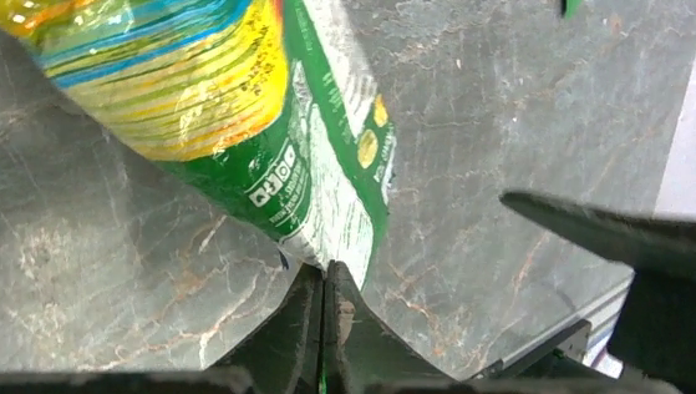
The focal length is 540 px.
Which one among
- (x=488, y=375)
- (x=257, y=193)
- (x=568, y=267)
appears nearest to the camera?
(x=257, y=193)

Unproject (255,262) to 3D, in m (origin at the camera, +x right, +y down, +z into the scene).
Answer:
(-0.039, 0.027, 0.223)

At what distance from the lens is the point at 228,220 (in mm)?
207

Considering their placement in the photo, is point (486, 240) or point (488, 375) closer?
point (486, 240)

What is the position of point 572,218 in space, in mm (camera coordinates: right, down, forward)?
(80, 8, 195)

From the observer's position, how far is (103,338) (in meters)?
0.182

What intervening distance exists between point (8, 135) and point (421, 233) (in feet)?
0.698

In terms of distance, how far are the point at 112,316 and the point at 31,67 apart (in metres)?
0.085

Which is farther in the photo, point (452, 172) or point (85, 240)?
point (452, 172)

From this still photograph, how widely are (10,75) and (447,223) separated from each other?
24.0 centimetres

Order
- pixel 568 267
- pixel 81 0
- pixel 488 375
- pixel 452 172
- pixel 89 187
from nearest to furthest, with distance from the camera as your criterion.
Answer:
pixel 81 0 → pixel 89 187 → pixel 452 172 → pixel 488 375 → pixel 568 267

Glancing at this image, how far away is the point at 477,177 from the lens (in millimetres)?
333

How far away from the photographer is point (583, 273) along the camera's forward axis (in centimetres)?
52.6

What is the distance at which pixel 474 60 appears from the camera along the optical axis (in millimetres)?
299

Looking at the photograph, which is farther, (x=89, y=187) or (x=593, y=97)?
(x=593, y=97)

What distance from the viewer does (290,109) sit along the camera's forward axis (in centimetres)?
12.5

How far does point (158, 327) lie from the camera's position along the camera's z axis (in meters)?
0.197

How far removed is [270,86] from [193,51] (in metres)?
0.018

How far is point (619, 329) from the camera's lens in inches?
8.91

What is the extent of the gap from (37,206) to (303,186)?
84mm

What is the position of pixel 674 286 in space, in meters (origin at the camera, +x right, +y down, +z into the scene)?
(0.129, 0.035, 0.215)

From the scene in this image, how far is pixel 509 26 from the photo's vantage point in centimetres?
31.5

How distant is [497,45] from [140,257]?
0.229 m
